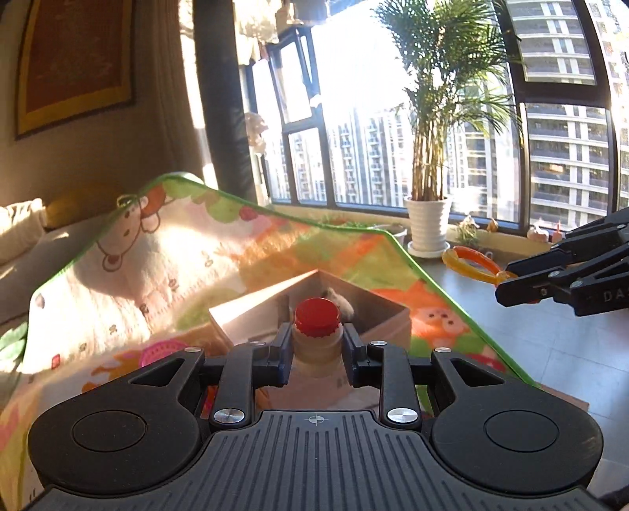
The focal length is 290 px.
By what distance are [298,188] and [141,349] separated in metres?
3.39

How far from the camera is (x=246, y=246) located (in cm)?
70.4

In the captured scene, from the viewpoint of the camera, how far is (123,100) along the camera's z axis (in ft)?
3.59

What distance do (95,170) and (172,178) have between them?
32.02 inches

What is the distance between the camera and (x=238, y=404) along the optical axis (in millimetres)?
66

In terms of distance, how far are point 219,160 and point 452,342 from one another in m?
1.20

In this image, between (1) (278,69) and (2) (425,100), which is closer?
(2) (425,100)

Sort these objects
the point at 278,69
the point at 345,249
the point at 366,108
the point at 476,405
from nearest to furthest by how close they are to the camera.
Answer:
1. the point at 476,405
2. the point at 345,249
3. the point at 366,108
4. the point at 278,69

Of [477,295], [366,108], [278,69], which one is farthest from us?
[278,69]

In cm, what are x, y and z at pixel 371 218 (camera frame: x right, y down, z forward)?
(51.5, -36.6, 262.3)

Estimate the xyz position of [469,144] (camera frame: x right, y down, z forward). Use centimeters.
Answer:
(114.0, -84.7, 184.0)

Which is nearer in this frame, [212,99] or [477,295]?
[212,99]

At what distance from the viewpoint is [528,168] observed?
1526 millimetres

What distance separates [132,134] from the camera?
1163 millimetres

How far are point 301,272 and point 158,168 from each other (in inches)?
38.44

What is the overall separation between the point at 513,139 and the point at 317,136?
2.09m

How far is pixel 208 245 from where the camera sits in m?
0.69

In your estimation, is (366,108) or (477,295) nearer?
(477,295)

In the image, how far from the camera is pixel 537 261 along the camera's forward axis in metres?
0.18

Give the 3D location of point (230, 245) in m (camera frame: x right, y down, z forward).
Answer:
(-0.205, -0.032, 0.698)

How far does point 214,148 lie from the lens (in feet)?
3.92

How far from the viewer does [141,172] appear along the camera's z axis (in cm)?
120.5

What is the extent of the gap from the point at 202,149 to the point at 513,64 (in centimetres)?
194.7
